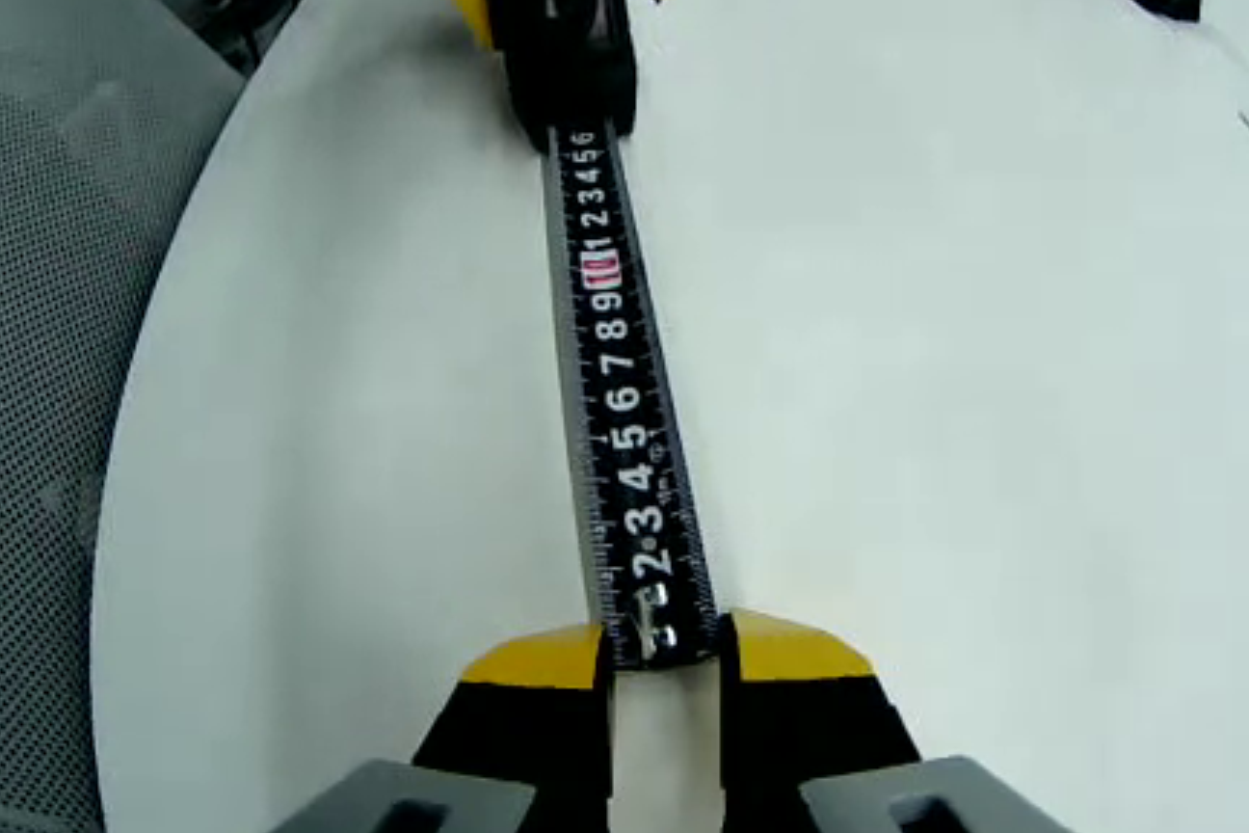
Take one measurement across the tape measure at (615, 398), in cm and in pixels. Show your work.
Physical size ≈ 2.3 cm
Edge pixels: (569, 408), (665, 388)
Apparent size = √((665 − 569)² + (408 − 388)²) = 98 px
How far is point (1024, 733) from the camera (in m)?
0.101
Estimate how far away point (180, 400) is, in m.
0.168
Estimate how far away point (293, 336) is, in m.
0.178
